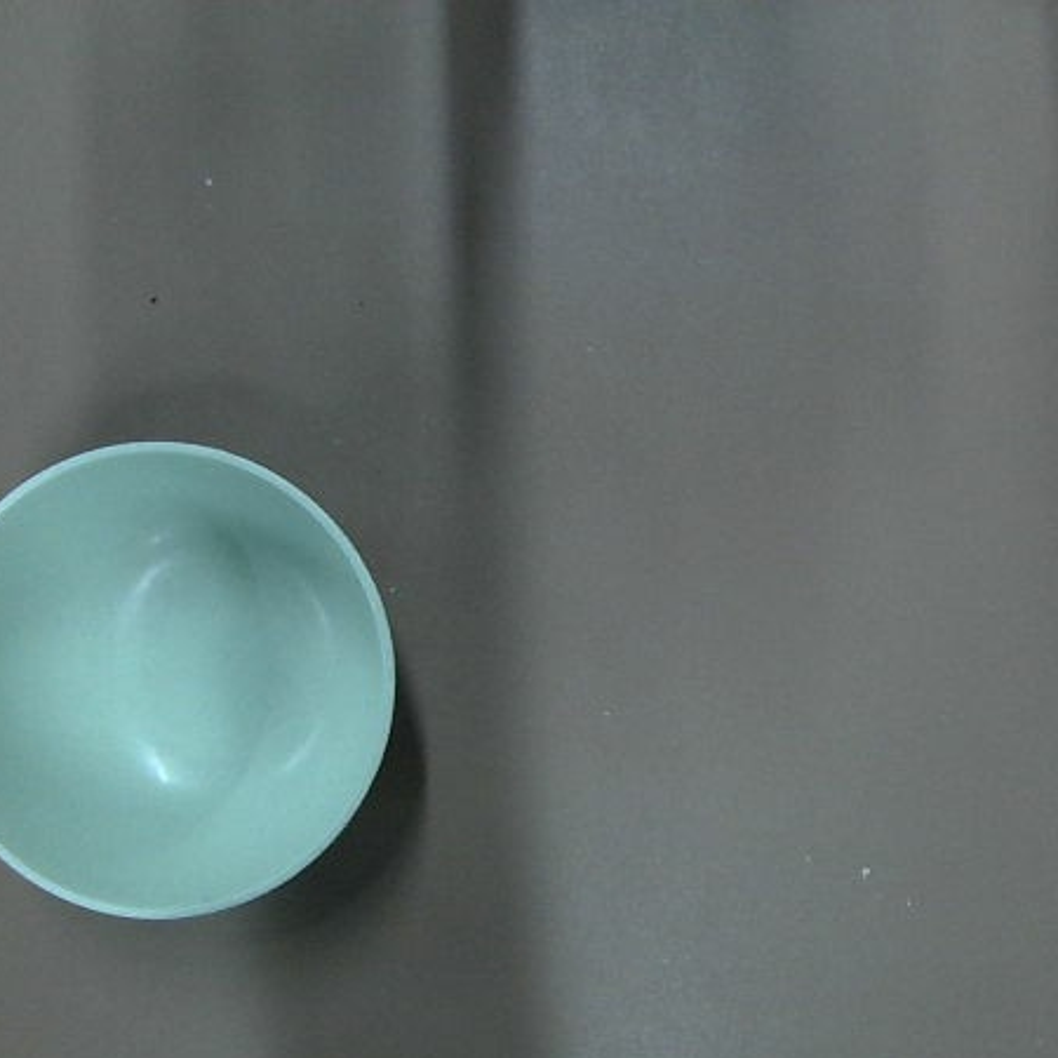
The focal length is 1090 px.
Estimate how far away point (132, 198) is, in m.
0.364
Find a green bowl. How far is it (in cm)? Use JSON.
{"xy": [158, 678], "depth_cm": 36.2}
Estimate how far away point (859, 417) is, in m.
0.362
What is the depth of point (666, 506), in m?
0.363
